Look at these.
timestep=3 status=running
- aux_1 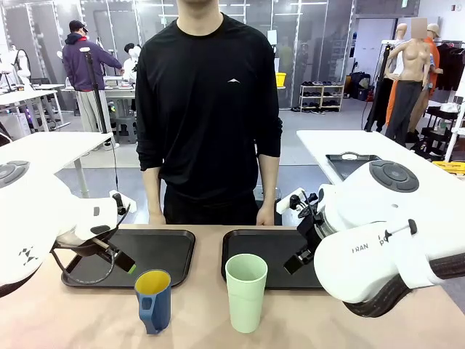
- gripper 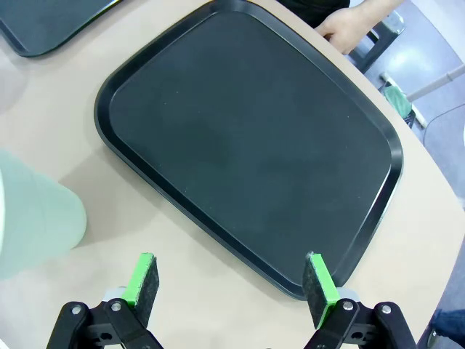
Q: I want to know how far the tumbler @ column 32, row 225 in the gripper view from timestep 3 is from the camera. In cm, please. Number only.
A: 11.5
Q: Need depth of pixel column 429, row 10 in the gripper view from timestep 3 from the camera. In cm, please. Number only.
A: 176.0
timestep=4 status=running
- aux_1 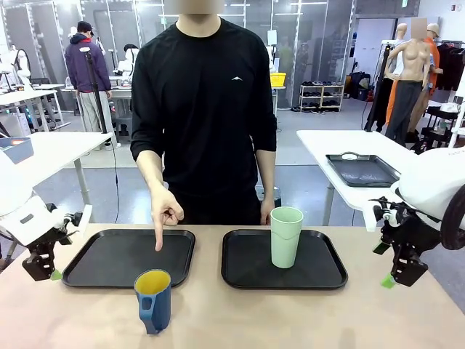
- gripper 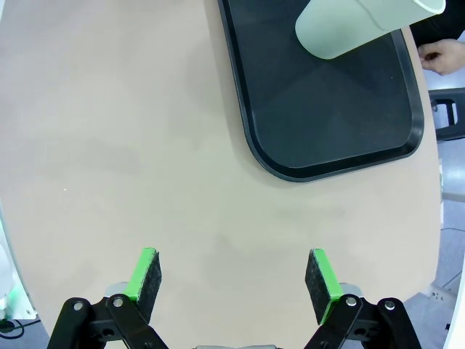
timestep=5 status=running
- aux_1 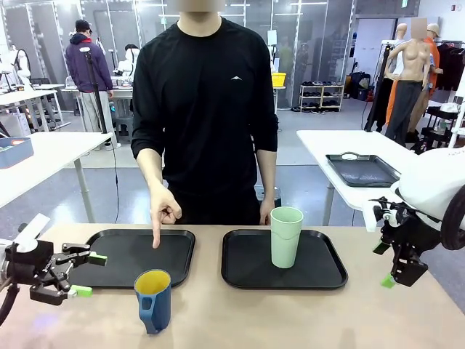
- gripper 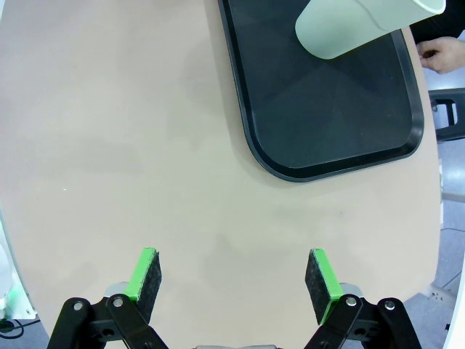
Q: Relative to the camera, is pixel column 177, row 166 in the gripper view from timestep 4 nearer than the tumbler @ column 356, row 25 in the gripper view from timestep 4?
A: no
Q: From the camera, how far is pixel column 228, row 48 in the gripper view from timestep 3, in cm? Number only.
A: 29.3
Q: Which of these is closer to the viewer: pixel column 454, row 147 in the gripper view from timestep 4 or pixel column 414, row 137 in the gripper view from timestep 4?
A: pixel column 414, row 137 in the gripper view from timestep 4
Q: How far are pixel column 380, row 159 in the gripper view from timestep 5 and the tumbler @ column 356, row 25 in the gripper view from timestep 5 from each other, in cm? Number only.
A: 17.2
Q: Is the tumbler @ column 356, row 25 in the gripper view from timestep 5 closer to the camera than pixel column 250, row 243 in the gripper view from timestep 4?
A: yes
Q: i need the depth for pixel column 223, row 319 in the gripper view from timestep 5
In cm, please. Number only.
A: 27.8
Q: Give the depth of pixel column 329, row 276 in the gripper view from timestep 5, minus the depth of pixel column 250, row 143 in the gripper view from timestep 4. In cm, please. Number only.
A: -15.2
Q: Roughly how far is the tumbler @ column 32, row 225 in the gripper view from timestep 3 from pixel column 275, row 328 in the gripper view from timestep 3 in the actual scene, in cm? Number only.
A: 25.8
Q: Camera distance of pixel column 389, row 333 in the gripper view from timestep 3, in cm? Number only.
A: 6.8
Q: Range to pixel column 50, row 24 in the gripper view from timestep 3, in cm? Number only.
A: 24.8
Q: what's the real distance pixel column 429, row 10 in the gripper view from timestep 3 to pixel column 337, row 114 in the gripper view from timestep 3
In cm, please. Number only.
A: 295.9
